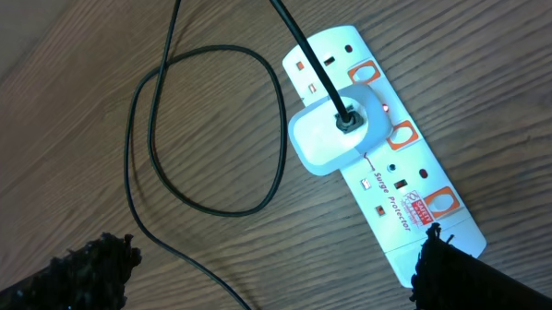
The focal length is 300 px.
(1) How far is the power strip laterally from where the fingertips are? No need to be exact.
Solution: Looks like 92 mm to the right.
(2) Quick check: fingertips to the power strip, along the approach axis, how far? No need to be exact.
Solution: About 111 mm.
